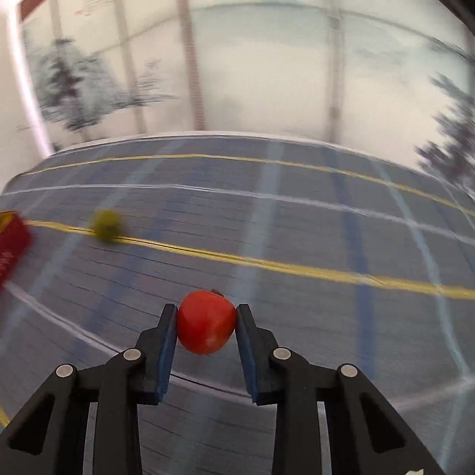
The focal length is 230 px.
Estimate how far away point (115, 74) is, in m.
0.899
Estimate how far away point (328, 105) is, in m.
0.573
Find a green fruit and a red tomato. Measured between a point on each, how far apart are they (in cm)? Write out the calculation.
Green fruit: pixel (107, 227), depth ≈ 22.3 cm
Red tomato: pixel (206, 317), depth ≈ 10.3 cm
Difference across the image ≈ 11.7 cm
Depth difference = 22.3 - 10.3 = 12.0 cm
Total distance = sqrt(difference across the image^2 + depth difference^2) = sqrt(11.7^2 + 12.0^2) = 16.8 cm
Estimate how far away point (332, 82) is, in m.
0.504
